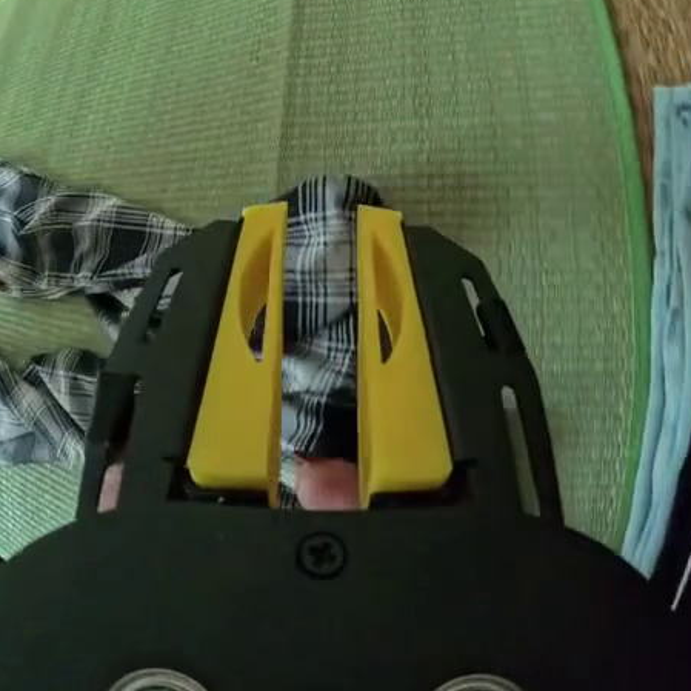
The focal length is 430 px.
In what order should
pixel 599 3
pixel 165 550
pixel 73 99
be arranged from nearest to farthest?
pixel 165 550 → pixel 599 3 → pixel 73 99

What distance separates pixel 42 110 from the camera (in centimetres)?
33.2

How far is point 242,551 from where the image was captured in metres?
0.053

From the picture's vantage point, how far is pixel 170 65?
0.911 feet

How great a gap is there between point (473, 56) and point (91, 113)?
1.076ft

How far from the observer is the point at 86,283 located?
29.6 cm

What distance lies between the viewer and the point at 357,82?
234mm

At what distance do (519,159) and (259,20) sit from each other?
216mm

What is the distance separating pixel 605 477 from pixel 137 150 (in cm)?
38.3

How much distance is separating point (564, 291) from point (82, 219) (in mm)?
338

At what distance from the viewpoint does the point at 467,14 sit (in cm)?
21.0

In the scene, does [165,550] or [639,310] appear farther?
[639,310]

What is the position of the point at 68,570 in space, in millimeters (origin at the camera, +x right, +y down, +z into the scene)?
(-35, 32, 48)

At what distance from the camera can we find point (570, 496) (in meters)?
0.215

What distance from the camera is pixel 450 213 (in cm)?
22.4

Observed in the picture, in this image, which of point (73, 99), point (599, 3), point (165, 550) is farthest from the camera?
point (73, 99)

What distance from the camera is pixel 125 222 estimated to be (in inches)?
11.17

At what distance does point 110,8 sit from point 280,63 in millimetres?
244

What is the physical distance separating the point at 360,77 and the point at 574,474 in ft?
0.860

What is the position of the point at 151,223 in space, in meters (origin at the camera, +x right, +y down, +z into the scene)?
(-0.139, -0.081, 0.279)

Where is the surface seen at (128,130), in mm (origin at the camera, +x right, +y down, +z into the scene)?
(-179, -167, 293)

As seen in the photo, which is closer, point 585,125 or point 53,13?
point 585,125
